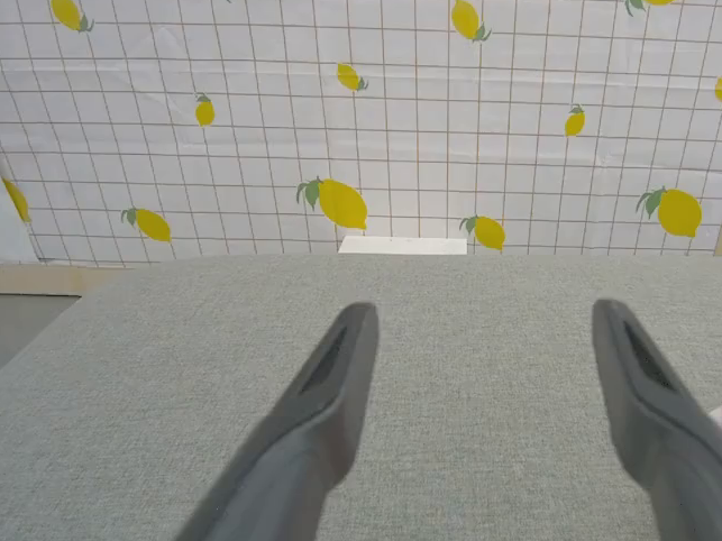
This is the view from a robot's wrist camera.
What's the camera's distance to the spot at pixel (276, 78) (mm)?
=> Estimated at 883 mm.
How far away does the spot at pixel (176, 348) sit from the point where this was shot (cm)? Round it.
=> Its depth is about 36 cm.
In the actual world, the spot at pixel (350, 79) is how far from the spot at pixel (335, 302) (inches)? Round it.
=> Roughly 23 in in a straight line.
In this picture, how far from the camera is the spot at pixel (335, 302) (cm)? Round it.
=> Around 39 cm.
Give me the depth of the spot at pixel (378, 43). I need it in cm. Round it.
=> Close to 83 cm.
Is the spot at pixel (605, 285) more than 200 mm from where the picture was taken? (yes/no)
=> yes
